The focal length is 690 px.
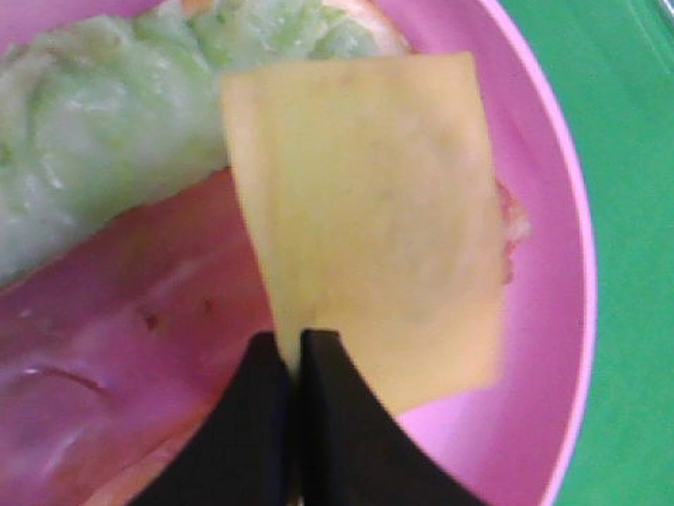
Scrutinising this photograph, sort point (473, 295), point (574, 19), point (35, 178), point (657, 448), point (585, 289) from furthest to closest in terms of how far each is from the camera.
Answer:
point (657, 448) → point (574, 19) → point (585, 289) → point (473, 295) → point (35, 178)

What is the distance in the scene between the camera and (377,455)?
0.269 ft

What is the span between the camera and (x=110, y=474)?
0.459 feet

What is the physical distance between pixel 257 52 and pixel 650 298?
0.16 meters

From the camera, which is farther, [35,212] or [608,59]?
[608,59]

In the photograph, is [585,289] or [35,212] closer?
[35,212]

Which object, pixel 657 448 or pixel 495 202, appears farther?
pixel 657 448

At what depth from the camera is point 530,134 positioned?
178 millimetres

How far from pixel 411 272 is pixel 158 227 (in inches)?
2.09

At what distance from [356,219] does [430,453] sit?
89 millimetres

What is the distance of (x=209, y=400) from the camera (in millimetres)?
146

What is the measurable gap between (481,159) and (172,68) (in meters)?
0.07

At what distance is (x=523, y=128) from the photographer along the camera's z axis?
0.585 feet

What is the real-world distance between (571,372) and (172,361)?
0.10 meters

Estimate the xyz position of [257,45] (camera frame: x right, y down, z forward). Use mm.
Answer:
(-17, -45, 147)

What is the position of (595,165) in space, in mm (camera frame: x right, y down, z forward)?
(80, -28, 222)

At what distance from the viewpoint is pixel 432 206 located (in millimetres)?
149

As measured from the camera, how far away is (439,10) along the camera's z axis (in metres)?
0.17

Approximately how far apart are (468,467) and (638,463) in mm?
79

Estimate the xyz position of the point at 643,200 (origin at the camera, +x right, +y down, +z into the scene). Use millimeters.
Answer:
(98, -17, 232)

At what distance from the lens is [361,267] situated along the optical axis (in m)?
0.14

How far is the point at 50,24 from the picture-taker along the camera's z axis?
151mm

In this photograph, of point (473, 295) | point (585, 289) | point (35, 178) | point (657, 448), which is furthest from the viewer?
point (657, 448)
